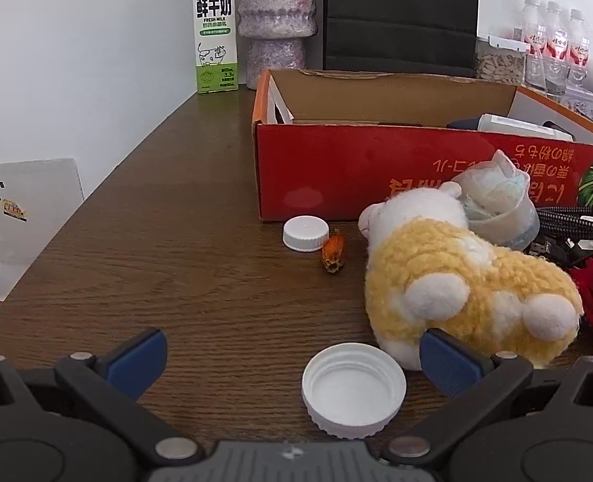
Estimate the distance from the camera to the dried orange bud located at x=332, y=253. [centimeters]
22.8 cm.
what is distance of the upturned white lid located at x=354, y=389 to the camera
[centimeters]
14.6 cm.
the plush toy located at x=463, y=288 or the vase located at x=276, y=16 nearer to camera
The plush toy.
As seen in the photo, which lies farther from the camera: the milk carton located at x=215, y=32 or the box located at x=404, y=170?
The milk carton.
